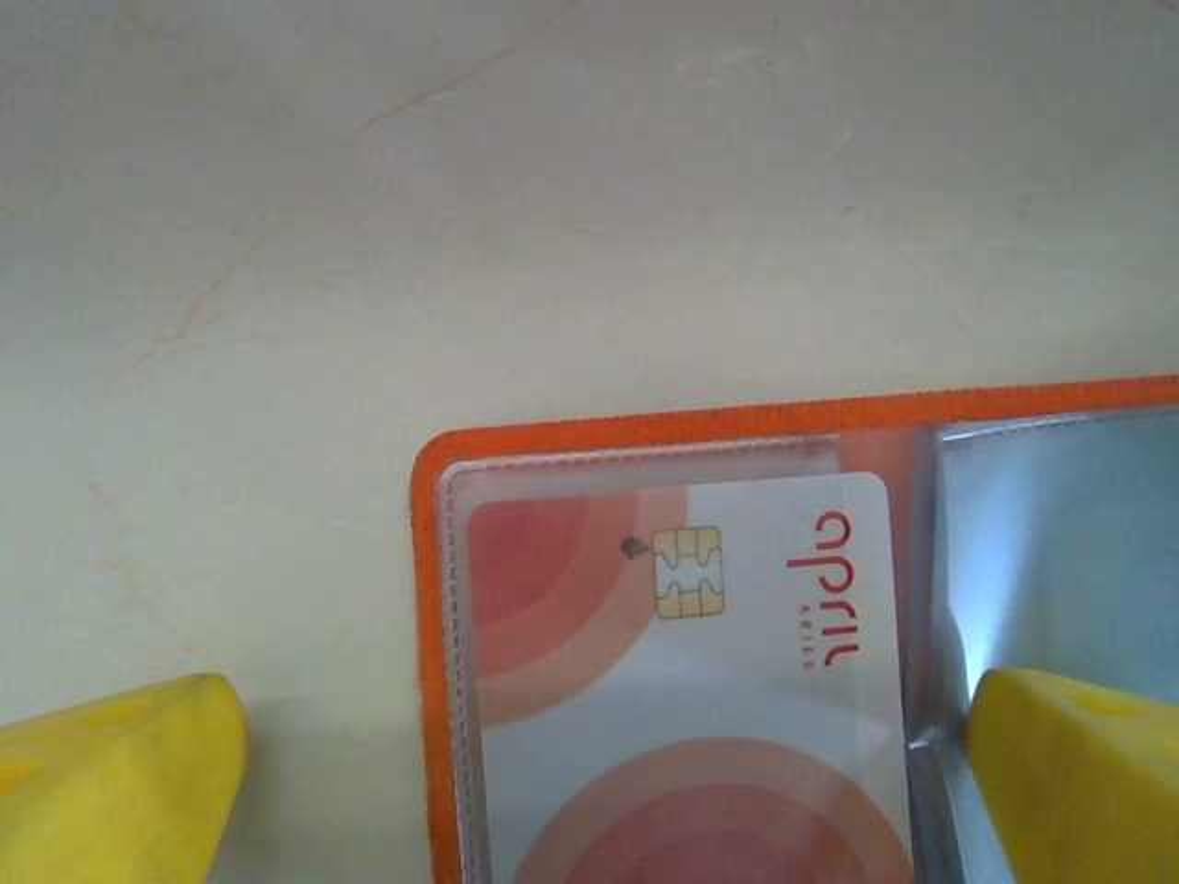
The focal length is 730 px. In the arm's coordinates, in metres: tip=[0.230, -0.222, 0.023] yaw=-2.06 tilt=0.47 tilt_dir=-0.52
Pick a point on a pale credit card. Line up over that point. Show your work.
Pale credit card: pixel (682, 700)
Where the gripper would land: (601, 691)
Gap right in the picture: about 0.011 m
Gap up in the picture: about -0.002 m
Picture right, in the arm's axes = (cos(yaw), sin(yaw)) = (cos(-2.06), sin(-2.06)) = (-0.470, -0.883)
Picture up, in the arm's axes = (-sin(yaw), cos(yaw)) = (0.883, -0.470)
Move = gap right * picture right + gap up * picture up = 0.011 * (-0.470, -0.883) + (-0.002) * (0.883, -0.470) = (-0.007, -0.009) m
New position = tip + move = (0.230, -0.222) + (-0.007, -0.009) = (0.223, -0.231) m
Length of the move = sqrt((-0.007)^2 + (-0.009)^2) = 0.011 m
Lined up to begin with (within 0.02 m)? 0.011 < 0.02, so yes
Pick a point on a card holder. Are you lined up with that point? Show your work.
Card holder: pixel (433, 610)
Where the gripper would land: (601, 691)
Gap right in the picture: about -0.023 m
Gap up in the picture: about 0.011 m
Picture right, in the arm's axes = (cos(yaw), sin(yaw)) = (cos(-2.06), sin(-2.06)) = (-0.470, -0.883)
Picture up, in the arm's axes = (-sin(yaw), cos(yaw)) = (0.883, -0.470)
Move = gap right * picture right + gap up * picture up = -0.023 * (-0.470, -0.883) + 0.011 * (0.883, -0.470) = (0.021, 0.015) m
New position = tip + move = (0.230, -0.222) + (0.021, 0.015) = (0.251, -0.207) m
Length of the move = sqrt(0.021^2 + 0.015^2) = 0.026 m
Lined up (within 0.02 m)? 0.026 >= 0.02, so no
